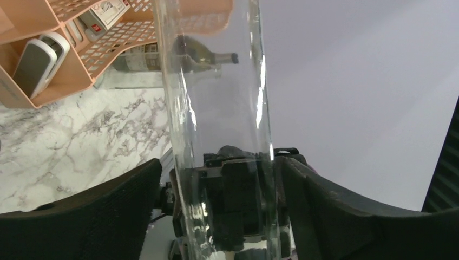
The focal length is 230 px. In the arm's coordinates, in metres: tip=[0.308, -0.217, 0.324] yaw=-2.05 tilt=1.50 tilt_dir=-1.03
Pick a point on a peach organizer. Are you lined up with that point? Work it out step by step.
Peach organizer: at (31, 17)
Going straight down, the gripper lands: left of the image
Gap right in the image: about 0.073 m
Gap up in the image: about 0.173 m
Image right, in the arm's axes = (cos(yaw), sin(yaw)) = (cos(-2.05), sin(-2.05)) = (-0.461, -0.887)
Image up, in the arm's axes = (-sin(yaw), cos(yaw)) = (0.887, -0.461)
Move = gap right * image right + gap up * image up = 0.073 * (-0.461, -0.887) + 0.173 * (0.887, -0.461) = (0.120, -0.145) m
New position = tip + move = (0.308, -0.217) + (0.120, -0.145) = (0.428, -0.362) m
Distance to move = sqrt(0.120^2 + (-0.145)^2) = 0.188 m
Lined up (within 0.02 m)? 0.188 >= 0.02, so no
